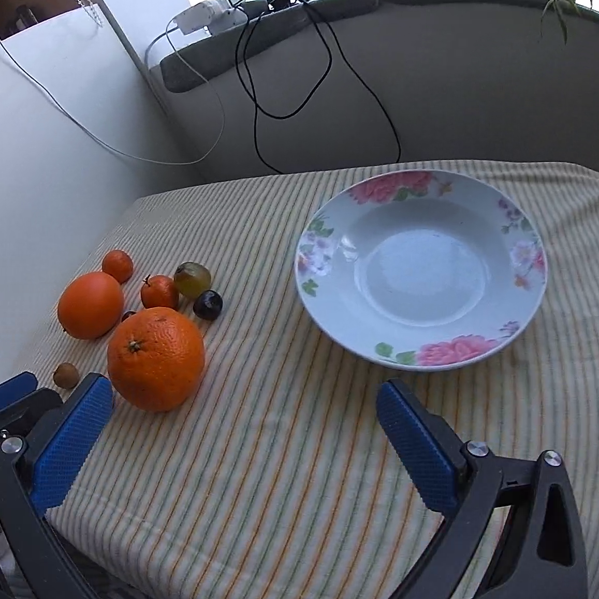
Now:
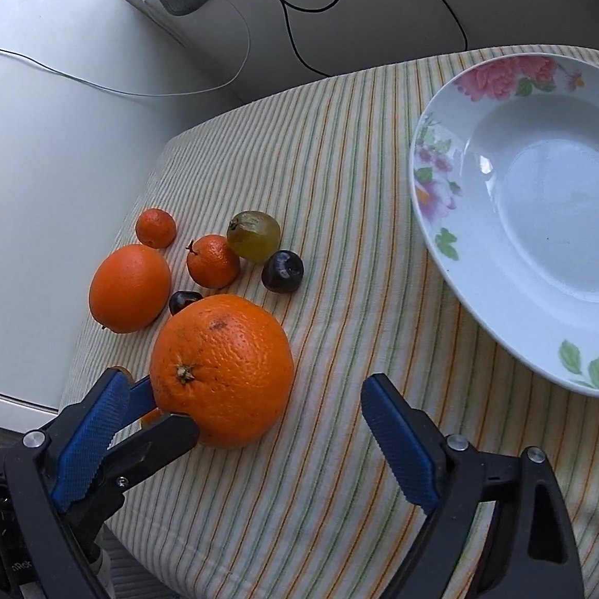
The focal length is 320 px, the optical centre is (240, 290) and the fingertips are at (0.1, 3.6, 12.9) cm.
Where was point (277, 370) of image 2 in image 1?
[194, 352]
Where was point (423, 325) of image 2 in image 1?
[295, 341]
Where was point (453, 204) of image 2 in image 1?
[322, 267]
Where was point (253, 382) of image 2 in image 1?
[177, 355]
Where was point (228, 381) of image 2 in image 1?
[161, 351]
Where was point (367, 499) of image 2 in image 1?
[249, 450]
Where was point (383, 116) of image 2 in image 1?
[301, 209]
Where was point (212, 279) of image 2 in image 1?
[157, 305]
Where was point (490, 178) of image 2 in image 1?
[355, 253]
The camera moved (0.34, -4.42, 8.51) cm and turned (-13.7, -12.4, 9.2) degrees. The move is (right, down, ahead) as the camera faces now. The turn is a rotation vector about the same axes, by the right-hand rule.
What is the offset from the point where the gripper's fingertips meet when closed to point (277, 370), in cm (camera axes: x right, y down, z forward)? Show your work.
Match in image 1: (194, 352)
Lens distortion: small
Corrected for the turn = (194, 352) rotated by (13.7, 12.4, -9.2) degrees = (268, 275)
Parallax in y = 275 - 370 = -95 px
Pixels from centre = 275 - 290 = -15 px
Depth = (focal length * move down - pixels from centre * move ahead) / parallax = (320 * (-4.42) - (-15) * 8.51) / (-95) = (-1414.4 - (-127.65)) / (-95) = -1286.75 / (-95) = 13.5 cm
Right of the camera = (x - centre x) * depth / focal length = (277 - 240) * 13.5 / 320 = 1.6 cm
Down from the camera = (y - centre y) * depth / focal length = (370 - 290) * 13.5 / 320 = 3.4 cm
Offset = (right, down, depth) - fingertips = (1.6, 3.4, 13.5) - (0.1, 3.6, 12.9) = (1.5, -0.2, 0.6) cm
Between the fingers? maybe
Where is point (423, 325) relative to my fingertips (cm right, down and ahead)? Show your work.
Match in image 1: (295, 341)
Lens distortion: significant, but it mostly cancels in the depth
Corrected for the turn = (295, 341) rotated by (13.7, 12.4, -9.2) degrees = (371, 249)
Parallax in y = 249 - 325 = -76 px
Pixels from centre = 249 - 290 = -41 px
Depth = (focal length * move down - pixels from centre * move ahead) / parallax = (320 * (-4.42) - (-41) * 8.51) / (-76) = (-1414.4 - (-348.91)) / (-76) = -1065.49 / (-76) = 14.0 cm
Right of the camera ≈ 9.2 cm
Down from the camera ≈ 1.7 cm
Offset = (right, down, depth) - fingertips = (9.2, 1.7, 14.0) - (0.1, 3.6, 12.9) = (9.1, -1.9, 1.1) cm
Between the fingers? no
